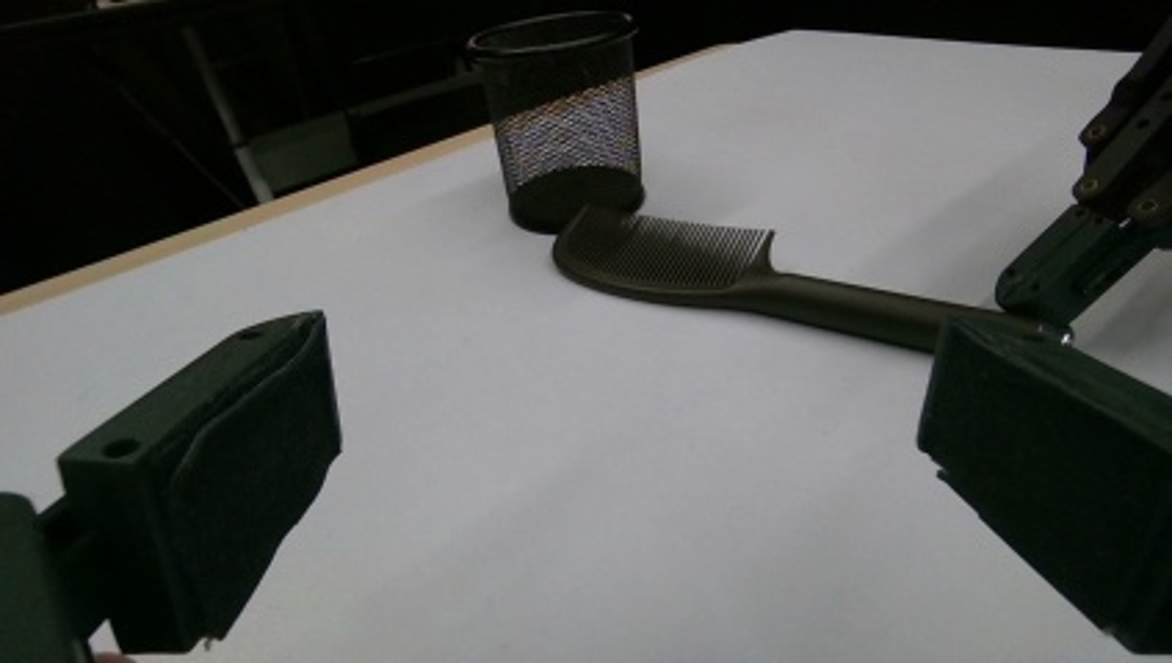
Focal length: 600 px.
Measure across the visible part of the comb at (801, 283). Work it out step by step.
Actual size ≈ 22.1 cm
Edges: (555, 238), (1069, 332)
Size in the image = √((1069 − 555)² + (332 − 238)²) = 523 px
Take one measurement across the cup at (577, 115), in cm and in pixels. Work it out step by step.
Actual size ≈ 7.7 cm
Edges: (495, 137), (635, 101)
Size in the image = √((635 − 495)² + (137 − 101)²) = 145 px
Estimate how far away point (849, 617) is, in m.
0.15
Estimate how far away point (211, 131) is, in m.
1.61
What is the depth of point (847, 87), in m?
0.50
